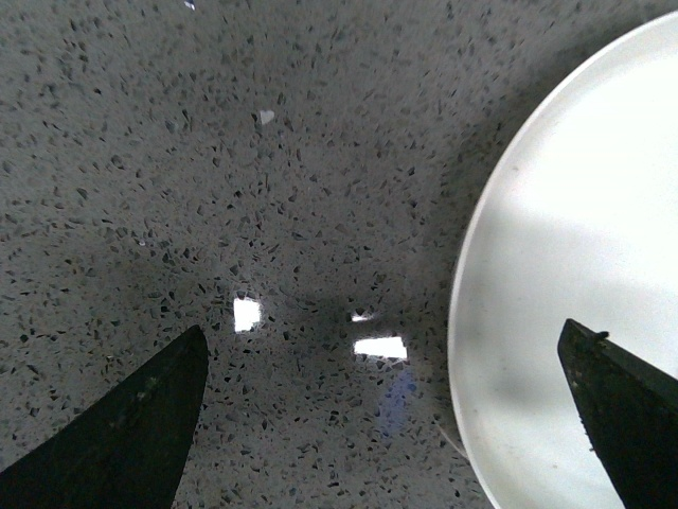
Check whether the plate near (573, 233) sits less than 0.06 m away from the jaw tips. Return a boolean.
False
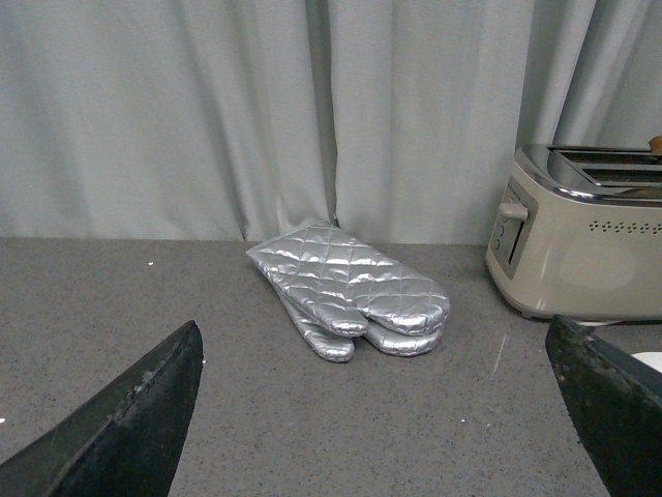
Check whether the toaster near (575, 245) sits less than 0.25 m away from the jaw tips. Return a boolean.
False
